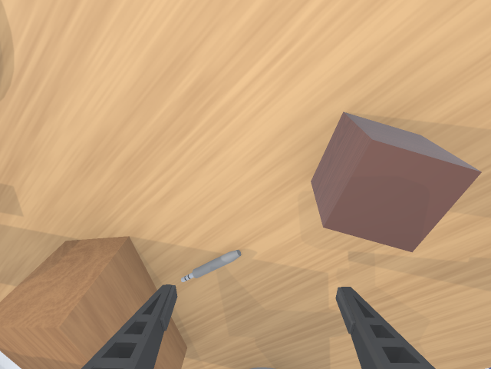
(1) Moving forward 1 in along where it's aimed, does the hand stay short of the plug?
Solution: Yes
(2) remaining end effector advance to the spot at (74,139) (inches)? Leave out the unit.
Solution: 1.8
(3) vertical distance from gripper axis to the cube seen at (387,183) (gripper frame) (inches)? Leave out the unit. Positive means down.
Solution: -2.4
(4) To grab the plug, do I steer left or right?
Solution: left
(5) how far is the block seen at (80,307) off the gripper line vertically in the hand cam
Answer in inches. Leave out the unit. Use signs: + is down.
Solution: 0.5
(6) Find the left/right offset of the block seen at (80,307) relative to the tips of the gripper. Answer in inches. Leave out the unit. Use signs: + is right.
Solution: -3.6
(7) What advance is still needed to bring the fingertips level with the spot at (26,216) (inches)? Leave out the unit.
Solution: 2.2
